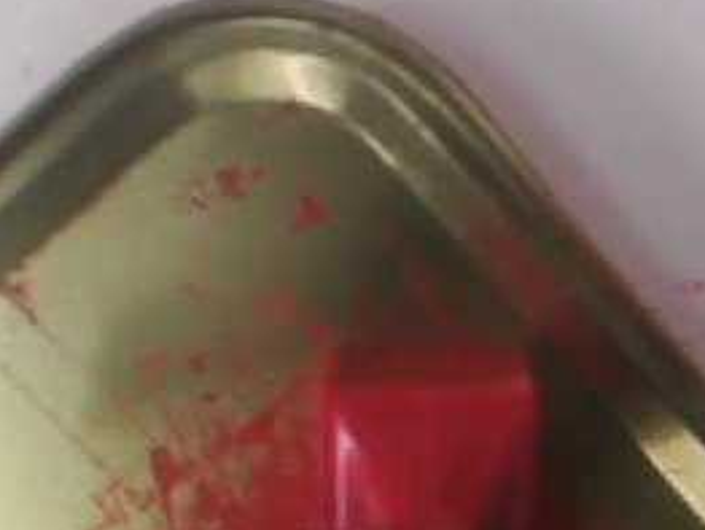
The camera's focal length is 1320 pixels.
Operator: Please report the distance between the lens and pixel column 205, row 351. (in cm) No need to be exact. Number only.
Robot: 15
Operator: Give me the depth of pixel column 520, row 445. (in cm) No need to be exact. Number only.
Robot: 11
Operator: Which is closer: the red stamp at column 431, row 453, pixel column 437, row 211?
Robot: red stamp at column 431, row 453
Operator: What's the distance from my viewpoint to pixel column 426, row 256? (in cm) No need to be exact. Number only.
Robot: 14
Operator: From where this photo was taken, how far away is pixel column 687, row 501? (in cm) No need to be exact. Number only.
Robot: 14
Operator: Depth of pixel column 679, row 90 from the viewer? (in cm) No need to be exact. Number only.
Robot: 14
